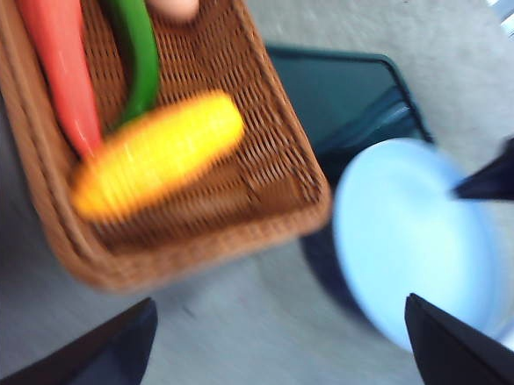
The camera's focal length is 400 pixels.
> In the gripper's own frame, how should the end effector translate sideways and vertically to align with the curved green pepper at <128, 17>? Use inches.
Left 4.7 inches / up 4.1 inches
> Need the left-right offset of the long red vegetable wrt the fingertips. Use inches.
Left 6.0 inches
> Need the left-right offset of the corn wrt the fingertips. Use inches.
Left 3.1 inches
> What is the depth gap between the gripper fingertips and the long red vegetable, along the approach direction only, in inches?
7.4 inches
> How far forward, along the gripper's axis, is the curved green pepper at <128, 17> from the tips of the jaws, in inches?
9.4 inches
